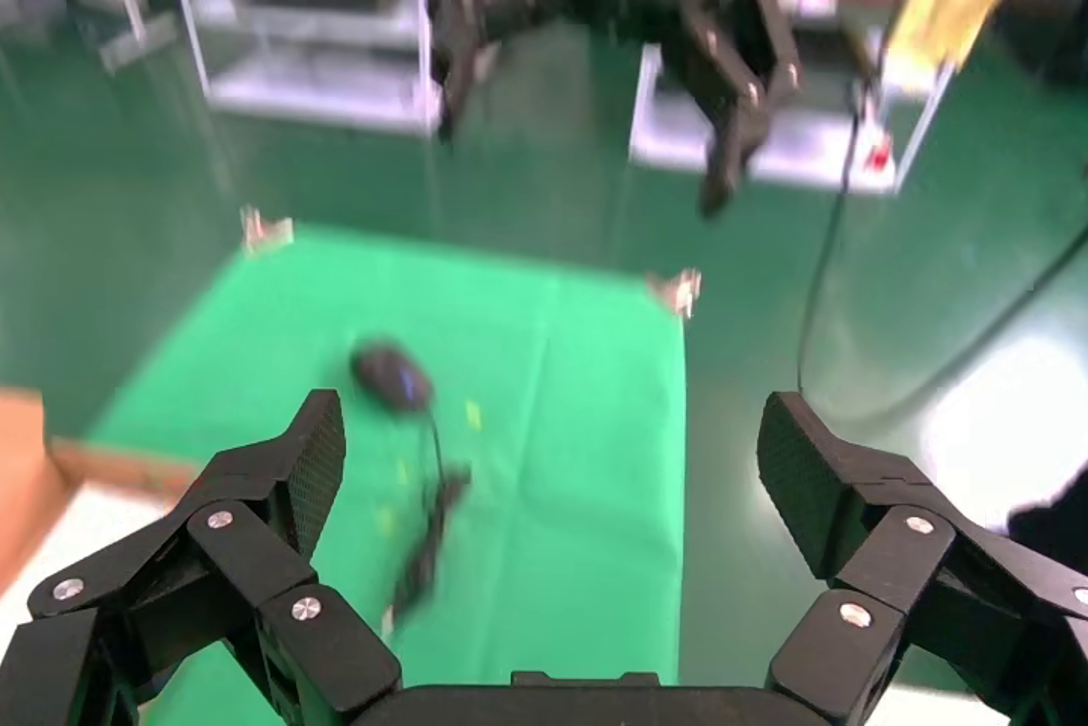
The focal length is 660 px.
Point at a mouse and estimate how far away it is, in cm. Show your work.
Position in the image: (392, 377)
Endpoints: (375, 395), (412, 358)
Size in pixels = √((412 - 375)² + (395 - 358)²) = 52 px
Real size ≈ 5.3 cm
Depth = focal length × real size / size in pixels = 660 × 5.3 / 52 = 67.3 cm
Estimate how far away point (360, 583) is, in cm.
53.1
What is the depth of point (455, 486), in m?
0.594
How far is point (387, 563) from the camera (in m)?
0.544
